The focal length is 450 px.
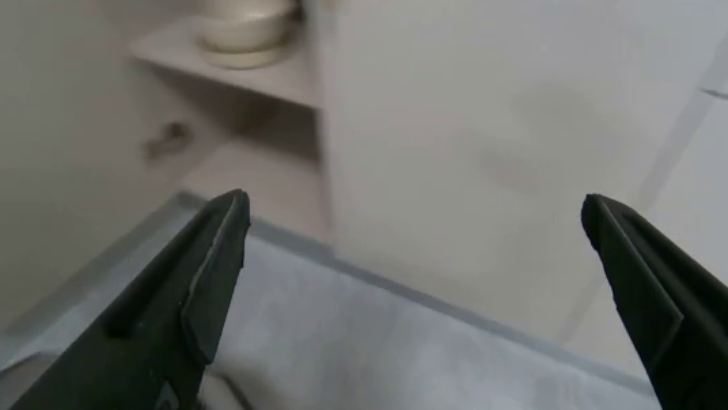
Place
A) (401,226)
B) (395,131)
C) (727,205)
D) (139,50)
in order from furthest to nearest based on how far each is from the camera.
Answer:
(139,50)
(401,226)
(395,131)
(727,205)

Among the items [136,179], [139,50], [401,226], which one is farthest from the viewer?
[136,179]

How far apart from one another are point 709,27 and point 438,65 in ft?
0.783

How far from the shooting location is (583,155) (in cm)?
46.8

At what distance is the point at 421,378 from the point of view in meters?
0.764

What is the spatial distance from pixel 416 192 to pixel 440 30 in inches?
8.92

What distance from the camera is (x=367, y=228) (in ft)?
2.343

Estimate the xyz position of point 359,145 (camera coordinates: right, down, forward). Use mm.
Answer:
(-6, -80, 609)

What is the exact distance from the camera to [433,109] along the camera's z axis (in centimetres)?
51.5

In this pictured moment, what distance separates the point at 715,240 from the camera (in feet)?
1.510

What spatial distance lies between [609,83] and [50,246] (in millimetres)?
848

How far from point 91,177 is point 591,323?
2.744 ft

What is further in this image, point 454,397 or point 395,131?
point 454,397

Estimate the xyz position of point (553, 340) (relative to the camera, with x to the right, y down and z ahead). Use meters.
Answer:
(0.298, 0.213, 0.684)

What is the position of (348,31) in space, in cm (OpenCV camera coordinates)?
(-1.7, -19.3, 50.3)

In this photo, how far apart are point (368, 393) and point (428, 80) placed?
53.0 cm

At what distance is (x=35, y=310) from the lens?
30.93 inches

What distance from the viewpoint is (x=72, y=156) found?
74.3 cm

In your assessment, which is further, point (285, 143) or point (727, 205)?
point (285, 143)

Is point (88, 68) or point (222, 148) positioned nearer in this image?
point (88, 68)

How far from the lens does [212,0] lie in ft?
2.347

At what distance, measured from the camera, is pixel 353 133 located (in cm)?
59.9

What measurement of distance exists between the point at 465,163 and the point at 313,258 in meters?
0.484
